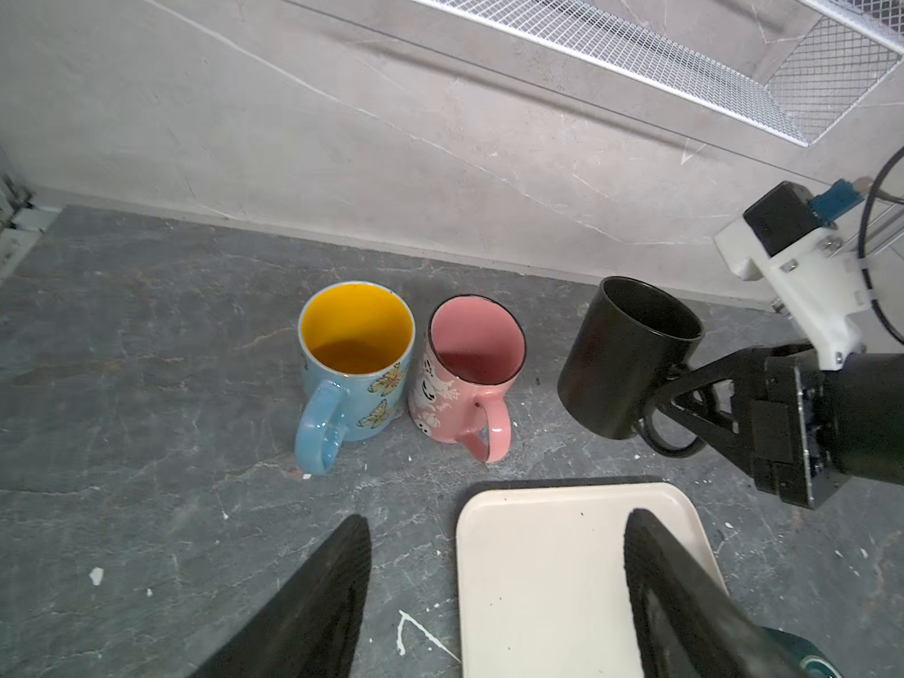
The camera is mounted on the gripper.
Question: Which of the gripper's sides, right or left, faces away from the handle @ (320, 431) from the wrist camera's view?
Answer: right

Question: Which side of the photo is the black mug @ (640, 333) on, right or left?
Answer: right

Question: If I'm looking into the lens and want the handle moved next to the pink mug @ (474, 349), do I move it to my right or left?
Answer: left

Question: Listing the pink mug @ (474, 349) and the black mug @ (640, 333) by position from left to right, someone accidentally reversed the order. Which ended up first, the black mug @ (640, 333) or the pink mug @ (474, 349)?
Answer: the black mug

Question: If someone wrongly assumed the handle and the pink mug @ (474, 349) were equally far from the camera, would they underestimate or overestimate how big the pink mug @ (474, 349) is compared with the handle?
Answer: underestimate

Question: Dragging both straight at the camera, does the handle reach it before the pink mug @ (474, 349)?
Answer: yes

